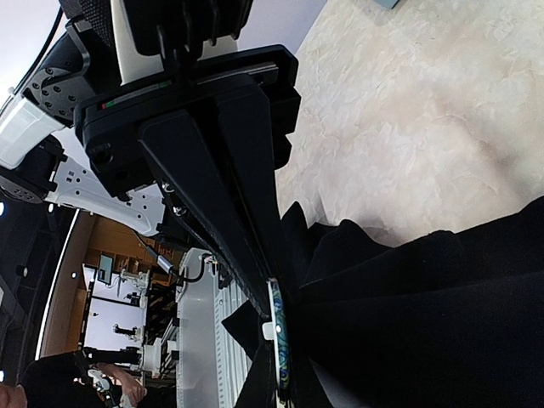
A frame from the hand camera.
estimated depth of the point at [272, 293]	8.7 centimetres.
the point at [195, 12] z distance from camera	6.3 centimetres.
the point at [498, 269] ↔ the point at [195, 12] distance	17.3 centimetres.
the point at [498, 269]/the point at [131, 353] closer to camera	The point at [498, 269].
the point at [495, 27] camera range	13.6 centimetres.
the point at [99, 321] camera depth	274.6 centimetres.
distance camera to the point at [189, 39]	7.2 centimetres.
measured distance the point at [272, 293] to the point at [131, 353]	115.1 centimetres.
